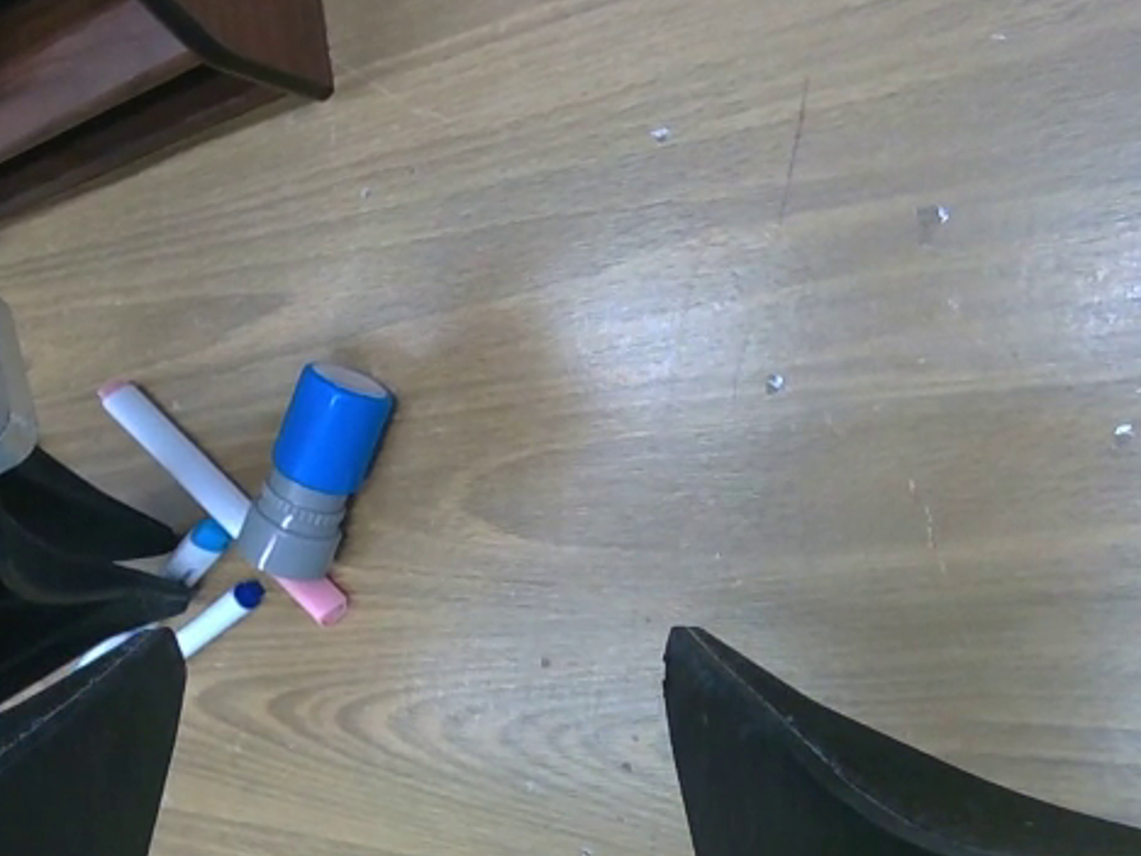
Would you say the blue cap @ column 340, row 408 is wider than 5 cm?
no
Depth reading at the blue cap @ column 340, row 408 (cm)?
26.8
How far is the marker @ column 167, row 445 from me, looking through this camera (cm)?
32.8
